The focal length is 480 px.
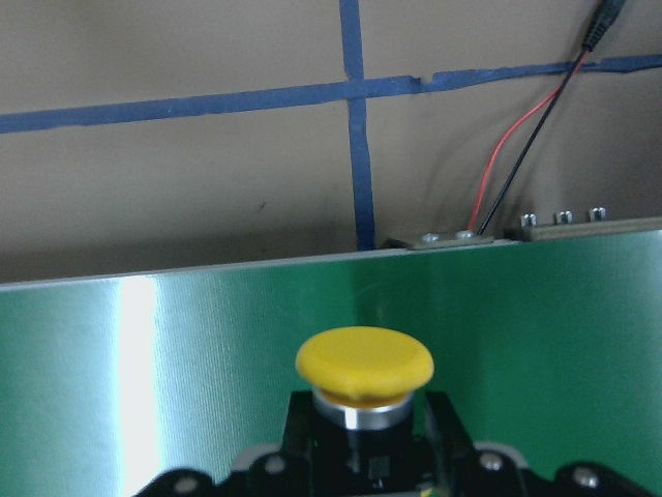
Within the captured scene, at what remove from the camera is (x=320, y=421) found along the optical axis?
14.4cm

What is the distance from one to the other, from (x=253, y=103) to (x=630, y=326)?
20.9 cm

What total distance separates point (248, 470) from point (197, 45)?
0.23 metres

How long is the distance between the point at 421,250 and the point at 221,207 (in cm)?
12.2

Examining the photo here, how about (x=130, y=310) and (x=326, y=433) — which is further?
(x=130, y=310)

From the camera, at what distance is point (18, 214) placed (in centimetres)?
26.6

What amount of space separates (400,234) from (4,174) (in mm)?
222

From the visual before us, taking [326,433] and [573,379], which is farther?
[573,379]

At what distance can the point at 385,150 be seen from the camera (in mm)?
263

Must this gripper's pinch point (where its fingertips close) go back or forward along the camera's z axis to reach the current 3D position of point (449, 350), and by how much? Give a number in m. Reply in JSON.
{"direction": "forward", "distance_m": 0.039}

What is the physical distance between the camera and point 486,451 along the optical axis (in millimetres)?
115

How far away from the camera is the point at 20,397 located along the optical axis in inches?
7.98

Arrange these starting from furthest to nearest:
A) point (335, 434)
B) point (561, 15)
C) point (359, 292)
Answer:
point (561, 15) → point (359, 292) → point (335, 434)

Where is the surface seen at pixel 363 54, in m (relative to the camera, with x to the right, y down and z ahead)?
(0.016, -0.105, 0.259)

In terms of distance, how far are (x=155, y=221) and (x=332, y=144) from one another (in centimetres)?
10.6

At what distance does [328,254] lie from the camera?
0.27 metres

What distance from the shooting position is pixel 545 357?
19.9 centimetres

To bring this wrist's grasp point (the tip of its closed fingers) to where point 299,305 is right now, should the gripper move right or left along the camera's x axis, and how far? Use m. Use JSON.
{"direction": "left", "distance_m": 0.026}

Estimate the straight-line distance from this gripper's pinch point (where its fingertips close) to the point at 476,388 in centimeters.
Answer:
6.2

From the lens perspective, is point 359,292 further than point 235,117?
No

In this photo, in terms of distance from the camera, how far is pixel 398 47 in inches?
10.18

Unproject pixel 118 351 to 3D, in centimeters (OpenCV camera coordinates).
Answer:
(-8.9, 4.3, 20.0)

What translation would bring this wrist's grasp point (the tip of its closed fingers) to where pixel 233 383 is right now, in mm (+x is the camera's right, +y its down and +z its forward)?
(-54, -1, 41)

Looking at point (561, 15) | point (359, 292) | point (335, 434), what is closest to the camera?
point (335, 434)

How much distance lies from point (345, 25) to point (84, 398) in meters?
0.22

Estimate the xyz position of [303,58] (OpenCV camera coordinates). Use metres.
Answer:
(-0.016, -0.102, 0.259)

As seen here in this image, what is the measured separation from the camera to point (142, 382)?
201 millimetres
